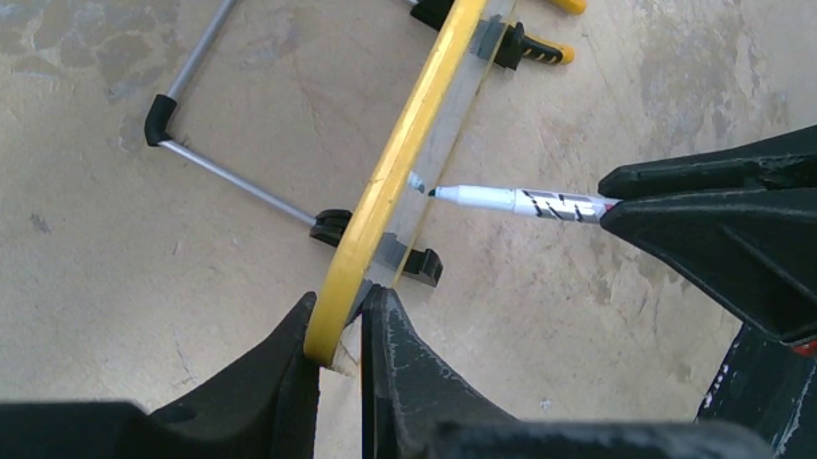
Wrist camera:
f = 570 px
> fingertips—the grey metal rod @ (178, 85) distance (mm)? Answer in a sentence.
The Euclidean distance from the gripper fingertips to the grey metal rod @ (178, 85) is 201 mm.
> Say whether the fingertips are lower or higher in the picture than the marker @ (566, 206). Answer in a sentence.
In the picture, the fingertips appear lower than the marker @ (566, 206).
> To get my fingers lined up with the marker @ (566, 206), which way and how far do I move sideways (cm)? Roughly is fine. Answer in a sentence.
The lateral offset of the marker @ (566, 206) from the gripper fingertips is 7 cm to the right.
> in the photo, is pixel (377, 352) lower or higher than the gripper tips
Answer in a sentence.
In the photo, pixel (377, 352) appears lower than the gripper tips.
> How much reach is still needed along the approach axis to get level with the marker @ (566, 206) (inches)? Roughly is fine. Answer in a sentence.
The fingertips would draw level with the marker @ (566, 206) after a forward move of 2 in.
